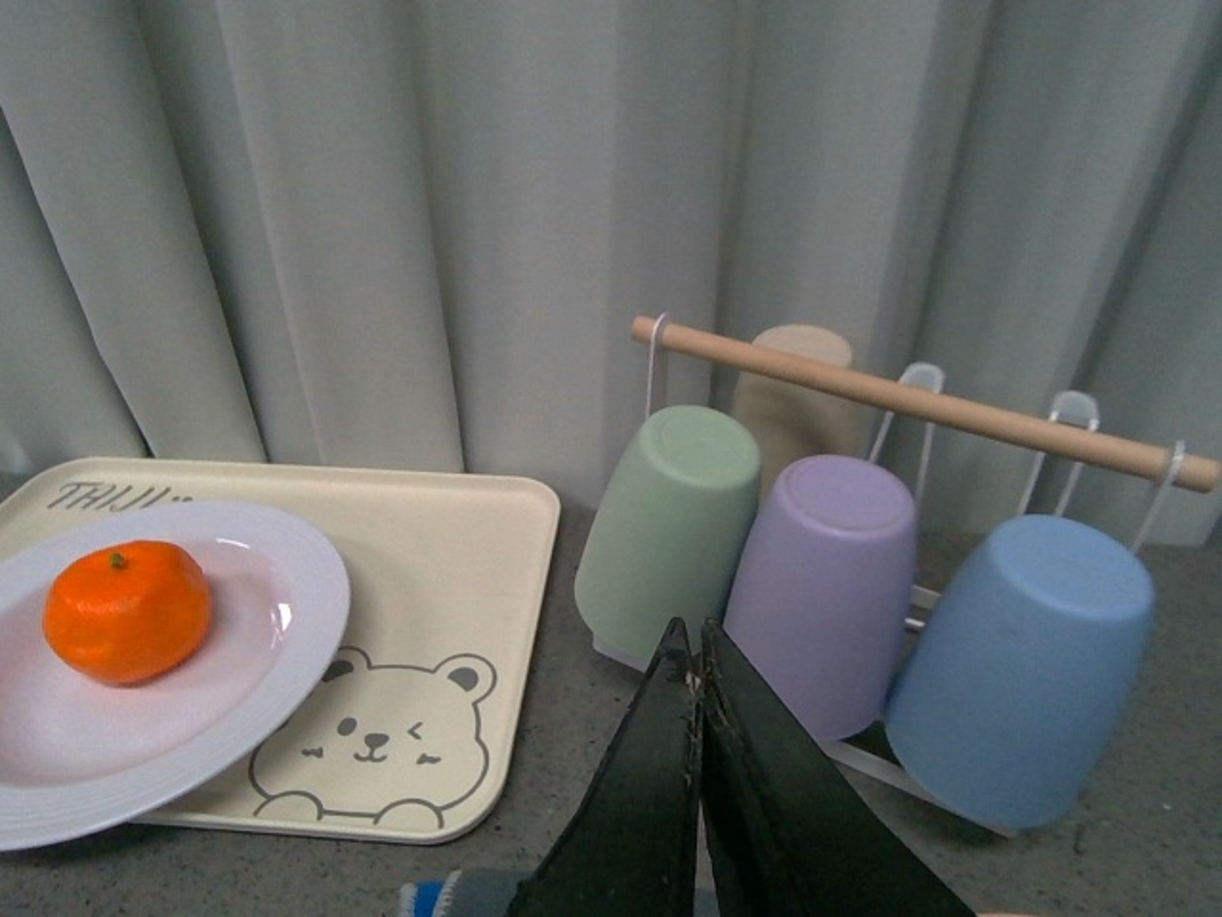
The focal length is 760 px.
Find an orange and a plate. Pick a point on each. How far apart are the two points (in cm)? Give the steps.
Orange: at (128, 606), depth ≈ 37.6 cm
Plate: at (96, 753), depth ≈ 36.8 cm
Offset across the image ≈ 7.2 cm
Depth offset = 37.6 - 36.8 = 0.8 cm
Straight-line distance = √(offset across the image² + depth offset²) = √(7.2² + 0.8²) = 7.2 cm
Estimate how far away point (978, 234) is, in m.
0.462
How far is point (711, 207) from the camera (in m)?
0.440
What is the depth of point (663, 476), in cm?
30.7
